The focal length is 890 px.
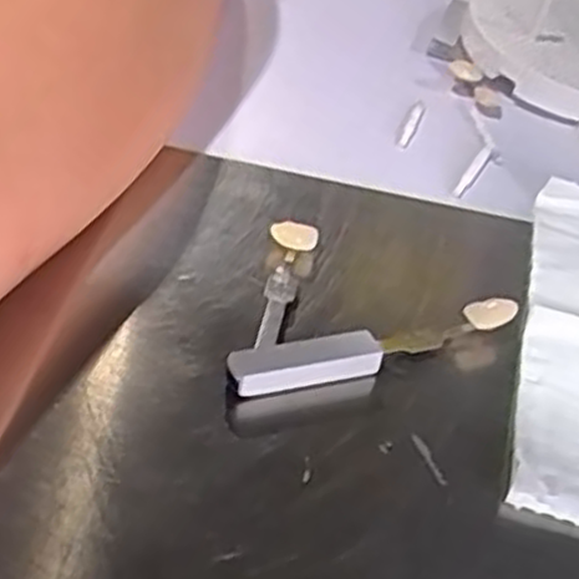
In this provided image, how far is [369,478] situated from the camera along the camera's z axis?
177 millimetres

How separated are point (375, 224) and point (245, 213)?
1.84 inches

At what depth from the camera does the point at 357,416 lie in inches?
7.38

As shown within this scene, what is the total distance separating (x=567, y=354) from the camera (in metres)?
0.207

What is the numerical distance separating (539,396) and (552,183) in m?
0.080

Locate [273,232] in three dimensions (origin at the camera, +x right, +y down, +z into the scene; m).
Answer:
(-0.004, -0.013, 0.223)

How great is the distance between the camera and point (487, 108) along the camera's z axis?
0.956ft

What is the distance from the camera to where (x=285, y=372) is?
0.611ft

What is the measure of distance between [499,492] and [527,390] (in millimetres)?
30

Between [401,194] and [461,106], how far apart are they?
0.057 meters

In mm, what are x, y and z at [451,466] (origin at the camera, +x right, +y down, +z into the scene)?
(32, 36, 179)

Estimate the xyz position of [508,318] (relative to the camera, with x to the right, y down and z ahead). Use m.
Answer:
(0.049, 0.007, 0.207)

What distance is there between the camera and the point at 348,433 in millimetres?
184

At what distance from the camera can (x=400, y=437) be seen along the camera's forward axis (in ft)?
0.604

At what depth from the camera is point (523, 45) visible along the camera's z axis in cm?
30.0

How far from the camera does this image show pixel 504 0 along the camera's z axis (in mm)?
314
